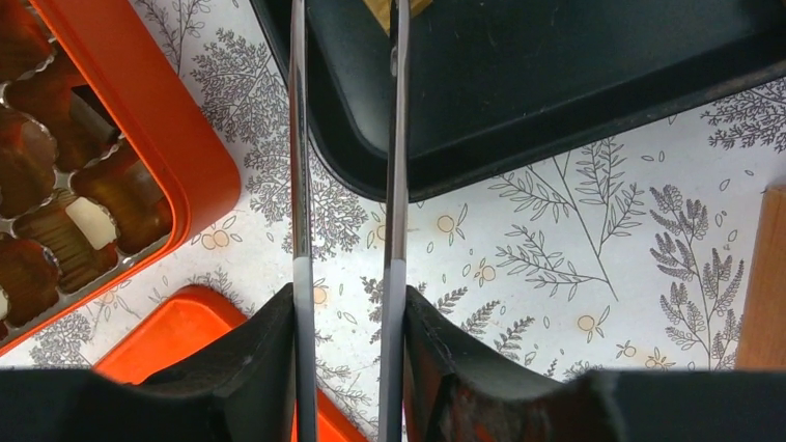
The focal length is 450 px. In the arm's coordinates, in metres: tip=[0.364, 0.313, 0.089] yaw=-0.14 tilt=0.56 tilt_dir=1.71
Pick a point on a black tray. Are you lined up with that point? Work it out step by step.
Black tray: at (554, 63)
Going straight down, the gripper lands at: (379, 221)
Error right in the picture ≈ 0.073 m
Error up in the picture ≈ 0.073 m
Picture right, in the arm's axes = (cos(yaw), sin(yaw)) = (cos(-0.14), sin(-0.14)) = (0.990, -0.140)
Picture up, in the arm's axes = (-sin(yaw), cos(yaw)) = (0.140, 0.990)
Move = error right · picture right + error up · picture up = 0.073 · (0.990, -0.140) + 0.073 · (0.140, 0.990) = (0.082, 0.062) m
Target = tip + move = (0.364, 0.313) + (0.082, 0.062) = (0.446, 0.375) m
Distance to move = √(0.082² + 0.062²) = 0.103 m
Lined up (within 0.02 m)? 0.103 ≥ 0.02, so no
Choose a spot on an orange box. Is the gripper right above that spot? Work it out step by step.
Orange box: at (87, 14)
Going straight down, the gripper lands at: (379, 221)
Error right in the picture ≈ -0.113 m
Error up in the picture ≈ 0.093 m
Picture right, in the arm's axes = (cos(yaw), sin(yaw)) = (cos(-0.14), sin(-0.14)) = (0.990, -0.140)
Picture up, in the arm's axes = (-sin(yaw), cos(yaw)) = (0.140, 0.990)
Move = error right · picture right + error up · picture up = -0.113 · (0.990, -0.140) + 0.093 · (0.140, 0.990) = (-0.099, 0.108) m
Target = tip + move = (0.364, 0.313) + (-0.099, 0.108) = (0.265, 0.421) m
Distance to move = √((-0.099)² + 0.108²) = 0.147 m
Lined up (within 0.02 m)? 0.147 ≥ 0.02, so no
